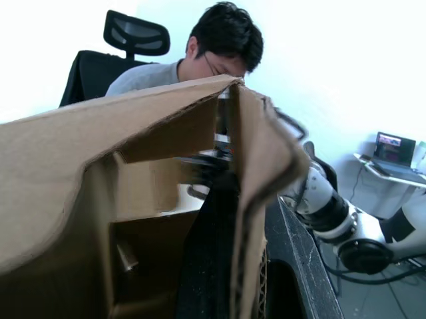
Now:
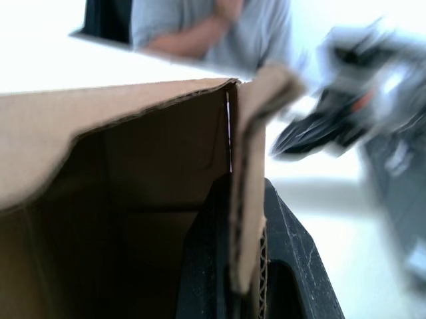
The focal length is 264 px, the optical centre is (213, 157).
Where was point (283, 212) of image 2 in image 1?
on the gripper
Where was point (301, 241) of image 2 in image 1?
on the gripper
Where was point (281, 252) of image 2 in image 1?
on the gripper
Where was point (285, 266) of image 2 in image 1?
on the gripper
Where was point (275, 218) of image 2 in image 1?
on the gripper
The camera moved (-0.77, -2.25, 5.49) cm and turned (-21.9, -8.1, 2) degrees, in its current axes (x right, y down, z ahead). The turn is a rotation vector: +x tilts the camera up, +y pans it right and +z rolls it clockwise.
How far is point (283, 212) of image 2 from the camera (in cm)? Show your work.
Match in image 1: it moves with the camera, so can't triangulate
Depth by eye ~ 7.1 cm
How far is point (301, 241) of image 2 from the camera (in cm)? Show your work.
Match in image 1: it moves with the camera, so can't triangulate
Depth by eye ~ 6.4 cm
